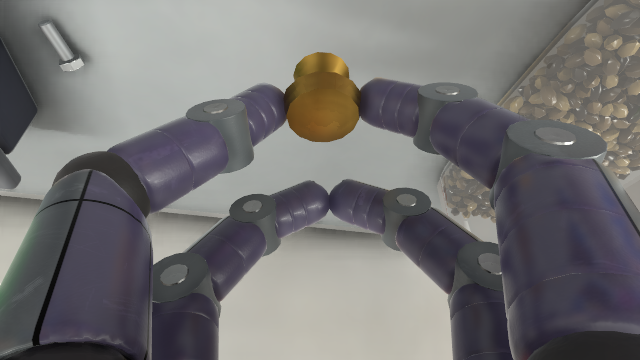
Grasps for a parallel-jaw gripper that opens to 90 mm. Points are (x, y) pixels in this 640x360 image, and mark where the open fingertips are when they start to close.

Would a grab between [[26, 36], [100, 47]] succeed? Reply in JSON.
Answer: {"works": false, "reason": "slips"}

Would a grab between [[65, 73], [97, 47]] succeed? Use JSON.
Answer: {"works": true}

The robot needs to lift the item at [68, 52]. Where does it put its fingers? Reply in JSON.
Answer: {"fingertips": [[27, 46], [105, 45]]}

